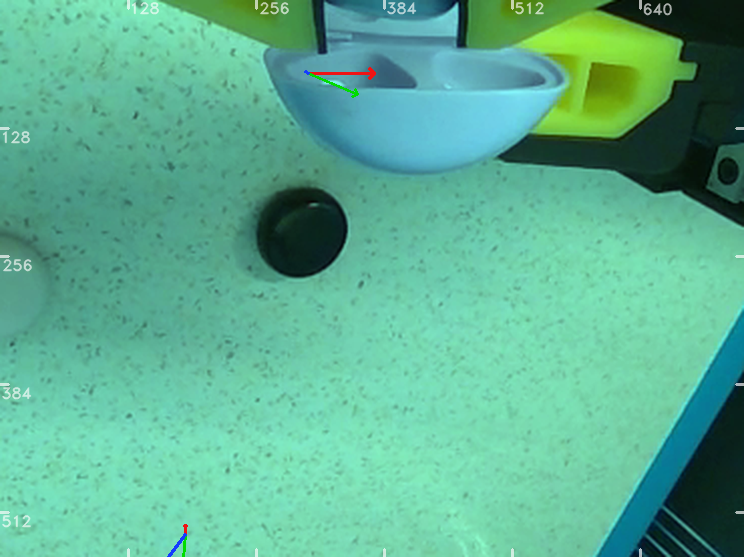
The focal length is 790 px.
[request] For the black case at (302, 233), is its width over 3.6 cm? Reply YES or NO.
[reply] YES.
